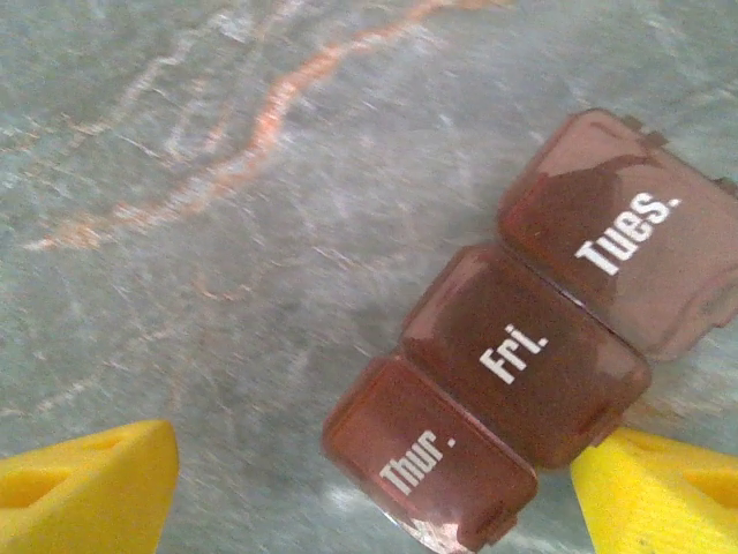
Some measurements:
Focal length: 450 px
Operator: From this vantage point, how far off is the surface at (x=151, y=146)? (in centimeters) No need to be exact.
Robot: around 13 cm
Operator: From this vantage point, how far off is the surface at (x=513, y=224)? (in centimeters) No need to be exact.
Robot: around 8 cm
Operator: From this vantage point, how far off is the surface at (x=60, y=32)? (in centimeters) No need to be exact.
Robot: around 14 cm
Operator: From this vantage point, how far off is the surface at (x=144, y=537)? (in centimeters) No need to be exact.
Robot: around 8 cm
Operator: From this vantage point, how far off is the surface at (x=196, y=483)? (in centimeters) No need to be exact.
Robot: around 14 cm
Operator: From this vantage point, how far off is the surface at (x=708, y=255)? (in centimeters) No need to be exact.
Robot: around 7 cm
